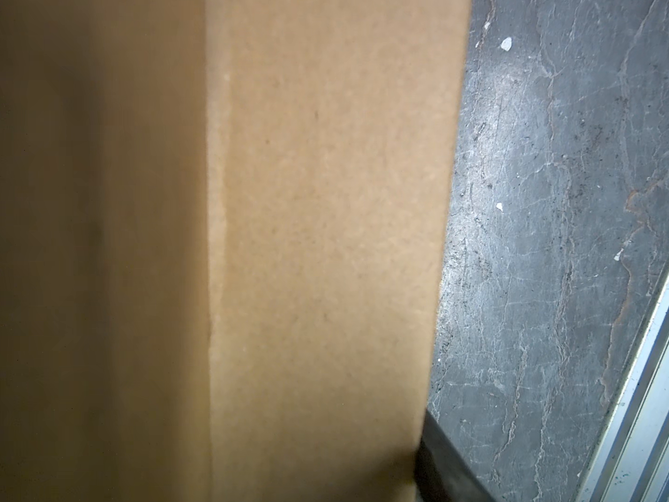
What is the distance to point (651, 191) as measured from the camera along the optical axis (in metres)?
0.228

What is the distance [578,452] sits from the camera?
27.2cm

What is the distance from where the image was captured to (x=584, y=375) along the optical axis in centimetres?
25.7

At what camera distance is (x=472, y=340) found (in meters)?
0.247

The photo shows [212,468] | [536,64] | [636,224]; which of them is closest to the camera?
[212,468]

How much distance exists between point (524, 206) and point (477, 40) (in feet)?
0.354

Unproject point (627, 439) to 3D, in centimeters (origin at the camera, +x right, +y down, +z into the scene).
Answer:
(22.5, 13.5, 27.0)

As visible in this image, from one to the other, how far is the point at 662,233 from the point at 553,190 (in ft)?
0.272

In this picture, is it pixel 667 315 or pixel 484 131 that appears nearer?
pixel 484 131

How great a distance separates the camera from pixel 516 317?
0.245 m

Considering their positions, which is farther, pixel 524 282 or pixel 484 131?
pixel 524 282

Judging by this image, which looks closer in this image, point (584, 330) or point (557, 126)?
point (557, 126)

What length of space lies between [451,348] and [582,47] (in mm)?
207

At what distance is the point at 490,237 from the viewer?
23.0cm

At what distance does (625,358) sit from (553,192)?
13.4 cm

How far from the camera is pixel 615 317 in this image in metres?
0.248

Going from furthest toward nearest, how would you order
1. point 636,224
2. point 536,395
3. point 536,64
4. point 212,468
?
point 536,395
point 636,224
point 536,64
point 212,468

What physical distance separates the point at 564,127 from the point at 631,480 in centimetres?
26.6

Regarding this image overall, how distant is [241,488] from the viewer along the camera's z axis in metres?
0.067

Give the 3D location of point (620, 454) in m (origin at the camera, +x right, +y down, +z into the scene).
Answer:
(0.222, 0.148, 0.273)

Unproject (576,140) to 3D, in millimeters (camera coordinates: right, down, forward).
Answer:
(161, -70, 218)

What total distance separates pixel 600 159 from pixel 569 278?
0.079 metres

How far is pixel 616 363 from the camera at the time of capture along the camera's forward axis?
25.6 cm
